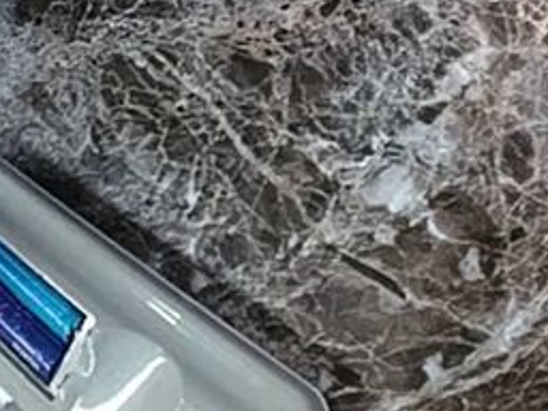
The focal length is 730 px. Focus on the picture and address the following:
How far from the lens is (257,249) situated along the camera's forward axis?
17.3 cm

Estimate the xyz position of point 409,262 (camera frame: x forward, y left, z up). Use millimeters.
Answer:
(157, -29, -12)

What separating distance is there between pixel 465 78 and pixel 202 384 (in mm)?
87

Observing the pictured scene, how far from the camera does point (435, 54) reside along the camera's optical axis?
0.529ft

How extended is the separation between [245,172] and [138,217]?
32 mm

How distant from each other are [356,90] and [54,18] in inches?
3.96

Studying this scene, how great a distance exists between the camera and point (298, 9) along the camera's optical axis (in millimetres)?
177

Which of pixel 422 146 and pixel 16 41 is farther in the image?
pixel 16 41

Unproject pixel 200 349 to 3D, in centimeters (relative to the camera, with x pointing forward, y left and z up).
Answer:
(15.2, 1.5, -3.0)

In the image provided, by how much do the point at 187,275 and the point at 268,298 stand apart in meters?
0.02

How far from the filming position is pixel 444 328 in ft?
0.50

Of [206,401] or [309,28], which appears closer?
[206,401]

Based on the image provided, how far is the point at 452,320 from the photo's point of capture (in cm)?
15.1

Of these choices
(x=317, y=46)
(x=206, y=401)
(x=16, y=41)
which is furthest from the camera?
(x=16, y=41)

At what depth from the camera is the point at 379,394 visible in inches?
6.11

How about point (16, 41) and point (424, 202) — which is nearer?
point (424, 202)

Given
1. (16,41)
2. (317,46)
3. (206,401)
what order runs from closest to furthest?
(206,401) < (317,46) < (16,41)

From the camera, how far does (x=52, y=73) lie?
0.681ft

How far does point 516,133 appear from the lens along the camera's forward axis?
5.96 inches

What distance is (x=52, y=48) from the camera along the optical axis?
209 mm

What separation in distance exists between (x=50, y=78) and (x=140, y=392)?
0.10 metres

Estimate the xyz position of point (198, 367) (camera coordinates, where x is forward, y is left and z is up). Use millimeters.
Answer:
(151, 15, -34)

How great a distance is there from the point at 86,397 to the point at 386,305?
0.07 meters
